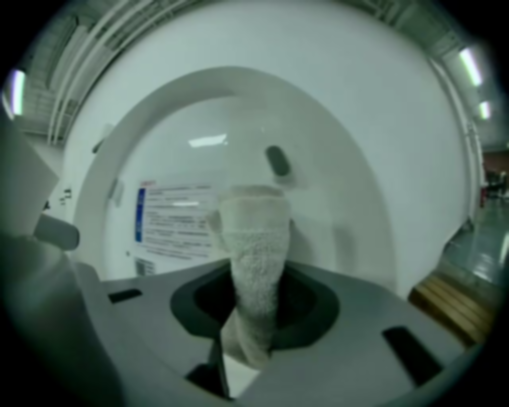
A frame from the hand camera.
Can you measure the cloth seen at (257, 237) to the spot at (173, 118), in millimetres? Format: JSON {"value_mm": 232}
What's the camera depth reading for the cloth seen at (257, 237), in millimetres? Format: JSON {"value_mm": 71}
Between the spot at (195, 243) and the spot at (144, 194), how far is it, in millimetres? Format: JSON {"value_mm": 107}
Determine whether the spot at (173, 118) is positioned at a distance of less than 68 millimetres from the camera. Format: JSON {"value": false}
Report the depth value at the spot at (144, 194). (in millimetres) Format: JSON {"value_mm": 137}
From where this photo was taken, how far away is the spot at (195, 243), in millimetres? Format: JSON {"value_mm": 125}
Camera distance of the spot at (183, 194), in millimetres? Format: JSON {"value_mm": 134}
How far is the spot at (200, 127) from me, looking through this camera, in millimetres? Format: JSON {"value_mm": 148}
